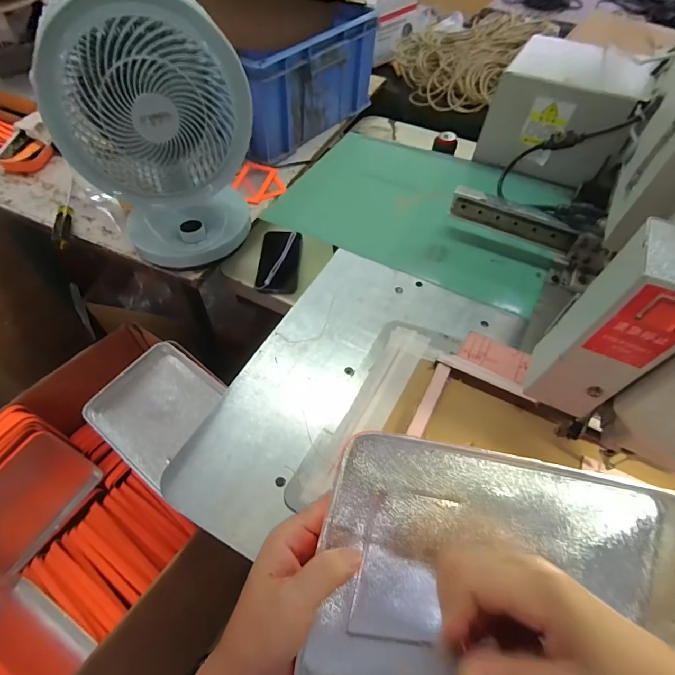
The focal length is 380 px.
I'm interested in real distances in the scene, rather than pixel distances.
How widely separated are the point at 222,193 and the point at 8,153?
48.2 cm

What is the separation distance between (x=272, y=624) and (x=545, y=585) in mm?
147

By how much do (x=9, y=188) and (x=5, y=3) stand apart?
0.587 m

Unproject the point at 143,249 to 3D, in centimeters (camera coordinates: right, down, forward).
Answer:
(-30.3, -13.3, 58.8)

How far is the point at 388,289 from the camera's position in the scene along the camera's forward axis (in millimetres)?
519

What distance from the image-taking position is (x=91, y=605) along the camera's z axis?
61.3cm

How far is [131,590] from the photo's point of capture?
640 mm

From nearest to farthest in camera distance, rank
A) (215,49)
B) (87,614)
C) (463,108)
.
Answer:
(215,49) → (87,614) → (463,108)

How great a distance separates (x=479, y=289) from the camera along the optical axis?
0.527 m

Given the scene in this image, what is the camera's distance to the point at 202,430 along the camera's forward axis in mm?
386

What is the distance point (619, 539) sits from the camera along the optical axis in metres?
0.285

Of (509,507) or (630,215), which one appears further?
(630,215)

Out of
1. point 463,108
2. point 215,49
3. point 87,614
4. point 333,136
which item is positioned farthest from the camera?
point 463,108

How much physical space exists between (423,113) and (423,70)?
0.296 feet

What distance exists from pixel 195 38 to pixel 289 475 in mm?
463

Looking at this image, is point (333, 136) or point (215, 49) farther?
point (333, 136)

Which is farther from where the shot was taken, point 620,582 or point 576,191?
point 576,191

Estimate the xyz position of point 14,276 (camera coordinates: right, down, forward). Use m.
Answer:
(-0.716, -0.132, 0.817)

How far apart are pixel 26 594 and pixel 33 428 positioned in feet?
0.966

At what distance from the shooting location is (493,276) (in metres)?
0.543

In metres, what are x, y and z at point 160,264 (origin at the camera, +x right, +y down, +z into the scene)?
(-0.276, -0.110, 0.588)

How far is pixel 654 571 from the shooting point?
28.4 cm

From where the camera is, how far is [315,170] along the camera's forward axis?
69.9cm
